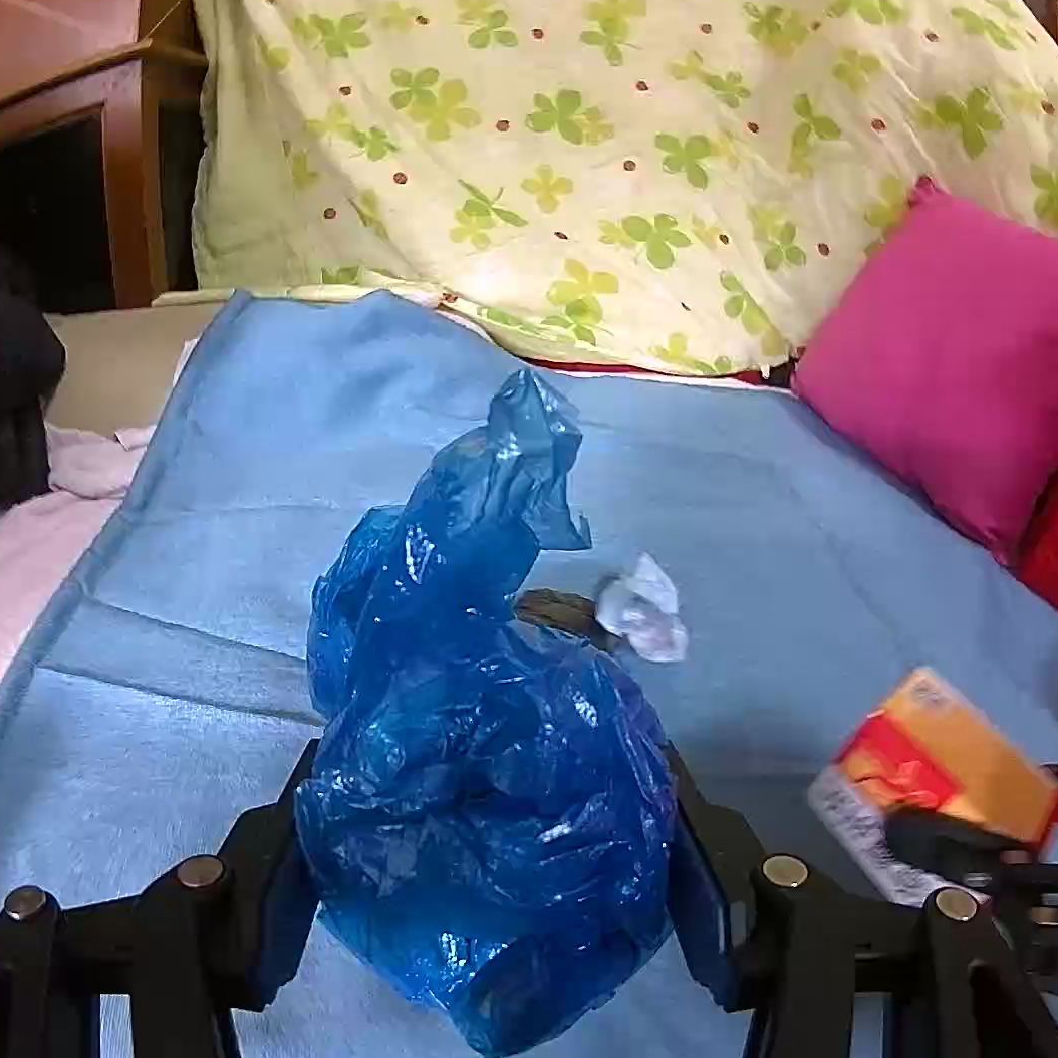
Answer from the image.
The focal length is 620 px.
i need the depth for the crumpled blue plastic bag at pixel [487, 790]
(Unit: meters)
Looks like 0.078 meters.
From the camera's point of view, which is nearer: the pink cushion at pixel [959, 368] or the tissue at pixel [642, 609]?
The tissue is closer.
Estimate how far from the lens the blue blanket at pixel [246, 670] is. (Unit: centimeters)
The depth is 29.0 centimeters.
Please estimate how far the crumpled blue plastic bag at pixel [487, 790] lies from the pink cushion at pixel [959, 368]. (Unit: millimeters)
~600 millimeters
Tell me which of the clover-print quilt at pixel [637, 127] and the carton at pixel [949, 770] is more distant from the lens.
The clover-print quilt.
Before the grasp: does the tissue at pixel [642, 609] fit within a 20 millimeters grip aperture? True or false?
False.
